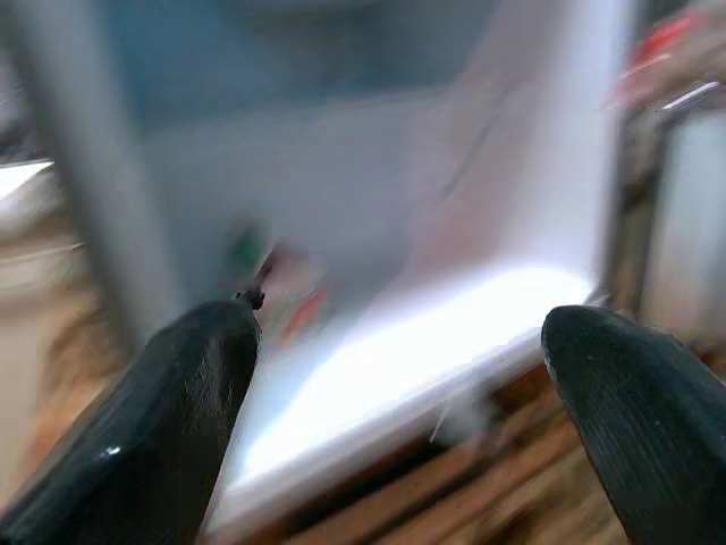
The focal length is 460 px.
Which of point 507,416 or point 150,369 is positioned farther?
point 507,416

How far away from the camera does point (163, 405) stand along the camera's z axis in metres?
0.062

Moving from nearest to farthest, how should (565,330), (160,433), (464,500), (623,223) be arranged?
(160,433)
(565,330)
(464,500)
(623,223)

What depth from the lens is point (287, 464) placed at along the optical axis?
0.274 meters

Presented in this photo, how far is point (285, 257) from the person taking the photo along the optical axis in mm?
351

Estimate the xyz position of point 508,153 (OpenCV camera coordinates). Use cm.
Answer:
(13.6, -11.4, 44.4)

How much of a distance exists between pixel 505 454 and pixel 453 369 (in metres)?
0.068

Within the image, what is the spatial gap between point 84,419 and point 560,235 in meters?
0.427

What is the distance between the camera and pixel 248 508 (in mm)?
262

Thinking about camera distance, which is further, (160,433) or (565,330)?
(565,330)

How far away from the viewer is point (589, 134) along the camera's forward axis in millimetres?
371

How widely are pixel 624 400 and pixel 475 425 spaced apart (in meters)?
0.276

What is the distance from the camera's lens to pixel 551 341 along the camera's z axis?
3.86 inches

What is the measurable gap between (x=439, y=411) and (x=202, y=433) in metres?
0.265

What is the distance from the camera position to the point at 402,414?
0.304 m

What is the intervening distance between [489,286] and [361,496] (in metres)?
0.223

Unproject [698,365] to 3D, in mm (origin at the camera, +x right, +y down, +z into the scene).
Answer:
(49, 14, 68)

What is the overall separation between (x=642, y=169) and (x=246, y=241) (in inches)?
12.16

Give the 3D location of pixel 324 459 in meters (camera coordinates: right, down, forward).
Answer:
(-0.025, 0.114, 0.281)

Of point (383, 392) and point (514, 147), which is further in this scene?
point (514, 147)

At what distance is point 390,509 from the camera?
293 millimetres

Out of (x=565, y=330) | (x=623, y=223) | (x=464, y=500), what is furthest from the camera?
(x=623, y=223)

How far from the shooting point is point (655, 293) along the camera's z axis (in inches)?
14.60
